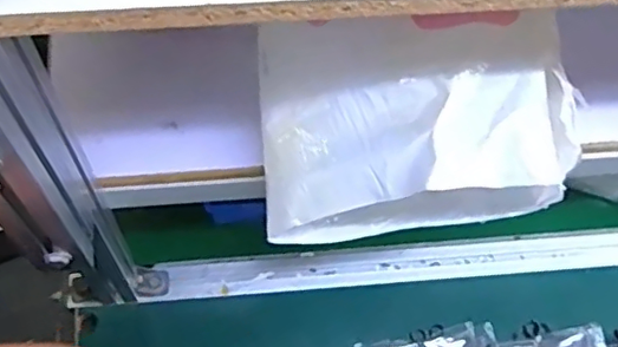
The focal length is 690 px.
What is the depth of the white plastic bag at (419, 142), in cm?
53.3
